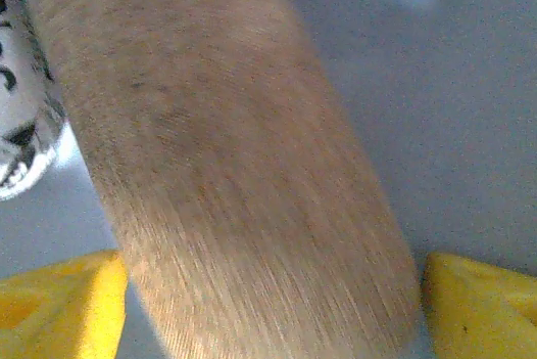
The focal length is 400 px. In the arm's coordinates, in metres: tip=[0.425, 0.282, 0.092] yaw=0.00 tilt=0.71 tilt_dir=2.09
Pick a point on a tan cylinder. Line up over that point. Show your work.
Tan cylinder: at (222, 136)
Going straight down, the gripper lands at: (277, 271)
Offset right in the image ≈ -0.004 m
Offset up in the image ≈ 0.030 m
Image right, in the arm's axes = (cos(yaw), sin(yaw)) = (cos(0.00), sin(0.00)) = (1.000, 0.000)
Image up, in the arm's axes = (-sin(yaw), cos(yaw)) = (0.000, 1.000)
Move = offset right × image right + offset up × image up = -0.004 × (1.000, 0.000) + 0.030 × (0.000, 1.000) = (-0.004, 0.030) m
New position = tip + move = (0.425, 0.282) + (-0.004, 0.030) = (0.421, 0.312) m
Length of the move = √((-0.004)² + 0.030²) = 0.030 m
Already lined up (within 0.02 m)? 0.030 ≥ 0.02, so no
